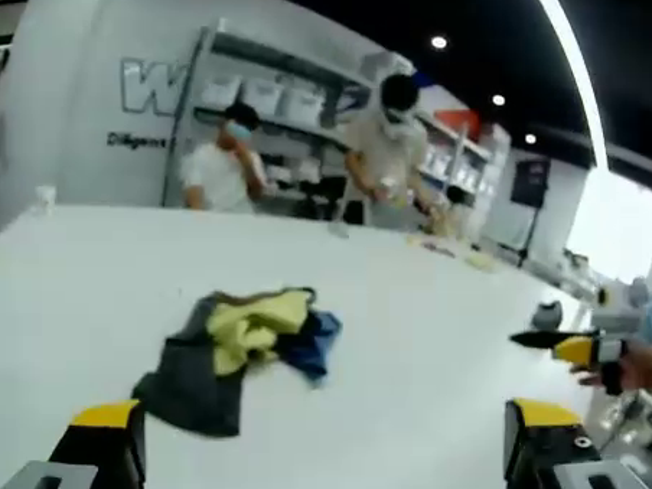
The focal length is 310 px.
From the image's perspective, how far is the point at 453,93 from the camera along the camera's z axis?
13.535 feet

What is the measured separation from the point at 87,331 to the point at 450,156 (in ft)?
13.12

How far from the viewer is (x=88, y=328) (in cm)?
32.2

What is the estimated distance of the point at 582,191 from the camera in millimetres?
4307

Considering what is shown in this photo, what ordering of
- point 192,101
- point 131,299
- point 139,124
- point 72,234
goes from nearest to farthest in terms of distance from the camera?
point 131,299
point 72,234
point 192,101
point 139,124

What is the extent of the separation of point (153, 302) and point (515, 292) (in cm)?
132.2

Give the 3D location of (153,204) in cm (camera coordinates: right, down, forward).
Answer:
(-151.9, -38.5, 240.6)

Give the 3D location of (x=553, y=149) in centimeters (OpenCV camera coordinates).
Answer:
(461.9, -206.9, 481.4)

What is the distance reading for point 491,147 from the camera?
452.7cm

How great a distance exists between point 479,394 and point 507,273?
133.7 cm

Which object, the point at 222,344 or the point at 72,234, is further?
the point at 72,234

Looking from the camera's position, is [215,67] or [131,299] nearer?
[131,299]

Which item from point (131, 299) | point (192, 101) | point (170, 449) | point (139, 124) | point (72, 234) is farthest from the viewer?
point (139, 124)

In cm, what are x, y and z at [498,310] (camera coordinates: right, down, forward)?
(54.3, 19.8, 84.2)

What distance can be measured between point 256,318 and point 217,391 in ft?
0.38

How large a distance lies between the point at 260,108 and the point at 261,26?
107.8cm

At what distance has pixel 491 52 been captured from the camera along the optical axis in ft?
9.71

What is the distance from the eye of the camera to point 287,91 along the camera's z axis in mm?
2173

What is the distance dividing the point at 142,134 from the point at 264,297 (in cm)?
246.9

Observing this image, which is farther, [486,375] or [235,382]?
[486,375]

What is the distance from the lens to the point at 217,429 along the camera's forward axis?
0.25 metres

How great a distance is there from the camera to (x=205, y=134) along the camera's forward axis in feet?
7.90

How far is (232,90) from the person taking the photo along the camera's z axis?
194.4cm
